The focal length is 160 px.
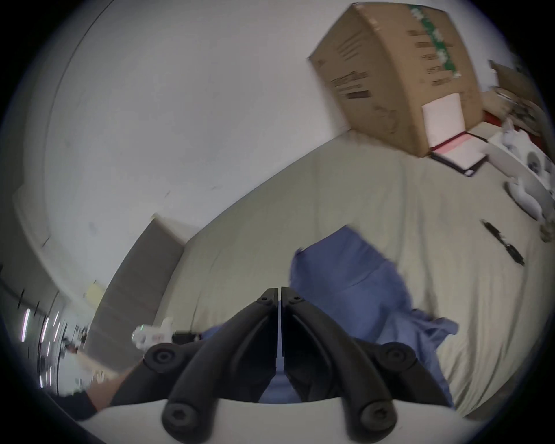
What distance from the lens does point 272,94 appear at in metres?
0.73

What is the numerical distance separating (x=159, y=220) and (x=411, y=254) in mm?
1529

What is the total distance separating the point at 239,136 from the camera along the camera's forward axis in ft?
2.83

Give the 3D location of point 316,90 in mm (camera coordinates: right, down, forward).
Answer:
(218, -736, 710)

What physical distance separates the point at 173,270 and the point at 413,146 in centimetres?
151.0

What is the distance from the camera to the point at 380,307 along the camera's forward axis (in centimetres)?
21.3

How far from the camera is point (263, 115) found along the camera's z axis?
0.80 meters

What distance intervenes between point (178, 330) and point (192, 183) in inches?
35.30

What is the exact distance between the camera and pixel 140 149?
0.81m

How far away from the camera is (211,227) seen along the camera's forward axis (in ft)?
3.49

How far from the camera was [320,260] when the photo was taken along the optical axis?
36.2cm

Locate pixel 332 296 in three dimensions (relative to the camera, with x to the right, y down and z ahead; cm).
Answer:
(10.6, 14.2, 28.5)

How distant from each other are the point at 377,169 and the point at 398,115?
7.83 inches

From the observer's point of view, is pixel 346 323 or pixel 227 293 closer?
pixel 346 323

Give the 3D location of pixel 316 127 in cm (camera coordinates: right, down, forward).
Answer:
(23.0, -55.8, 84.1)

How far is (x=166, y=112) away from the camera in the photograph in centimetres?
71.1

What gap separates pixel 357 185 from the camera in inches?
18.03

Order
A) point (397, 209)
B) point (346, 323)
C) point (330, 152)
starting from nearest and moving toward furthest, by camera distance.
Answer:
1. point (346, 323)
2. point (397, 209)
3. point (330, 152)

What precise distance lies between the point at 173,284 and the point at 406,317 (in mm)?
1111

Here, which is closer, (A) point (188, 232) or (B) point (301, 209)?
(B) point (301, 209)

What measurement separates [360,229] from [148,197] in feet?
4.64

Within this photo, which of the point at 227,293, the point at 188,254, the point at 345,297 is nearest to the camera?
the point at 345,297

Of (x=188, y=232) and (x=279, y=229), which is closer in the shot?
(x=279, y=229)
